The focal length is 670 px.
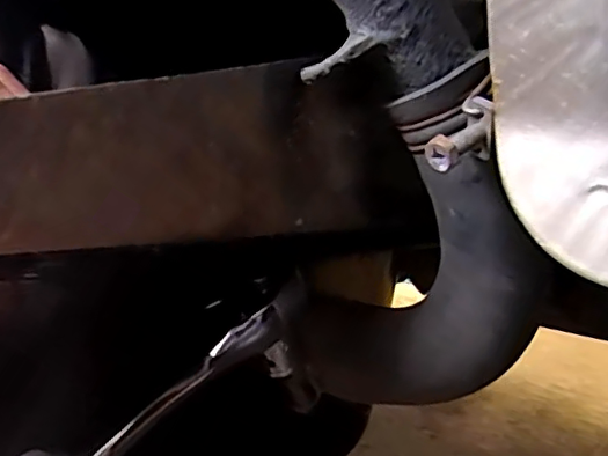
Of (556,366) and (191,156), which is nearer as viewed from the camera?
(191,156)

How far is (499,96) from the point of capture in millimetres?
169

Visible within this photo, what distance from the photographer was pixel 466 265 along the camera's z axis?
0.737 ft

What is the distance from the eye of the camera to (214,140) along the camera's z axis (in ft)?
0.605

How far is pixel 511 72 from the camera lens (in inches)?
6.50

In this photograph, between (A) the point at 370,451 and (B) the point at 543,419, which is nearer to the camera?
(A) the point at 370,451

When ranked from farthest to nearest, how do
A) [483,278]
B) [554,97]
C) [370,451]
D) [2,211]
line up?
[370,451] → [483,278] → [554,97] → [2,211]

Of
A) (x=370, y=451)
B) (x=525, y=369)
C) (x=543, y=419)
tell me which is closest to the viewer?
(x=370, y=451)

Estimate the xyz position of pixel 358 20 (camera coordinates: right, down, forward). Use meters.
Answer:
(0.016, -0.062, 0.200)

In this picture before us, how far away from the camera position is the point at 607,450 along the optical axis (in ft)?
4.181

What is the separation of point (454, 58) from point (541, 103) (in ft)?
0.123

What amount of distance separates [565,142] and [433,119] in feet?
0.156

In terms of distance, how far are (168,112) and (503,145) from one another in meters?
0.084

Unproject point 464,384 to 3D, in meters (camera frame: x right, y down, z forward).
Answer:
(0.061, 0.059, 0.254)

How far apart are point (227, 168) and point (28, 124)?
0.210 ft

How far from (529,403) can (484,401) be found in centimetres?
10.9

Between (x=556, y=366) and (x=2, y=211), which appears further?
(x=556, y=366)

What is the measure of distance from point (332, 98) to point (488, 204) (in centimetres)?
5.8

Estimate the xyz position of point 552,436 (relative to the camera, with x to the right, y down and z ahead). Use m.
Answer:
(0.491, 0.412, 1.330)

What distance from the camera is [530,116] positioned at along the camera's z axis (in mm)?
166

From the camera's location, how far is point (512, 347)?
0.232 meters

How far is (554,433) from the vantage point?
1355 mm

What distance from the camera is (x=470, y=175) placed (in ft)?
0.670
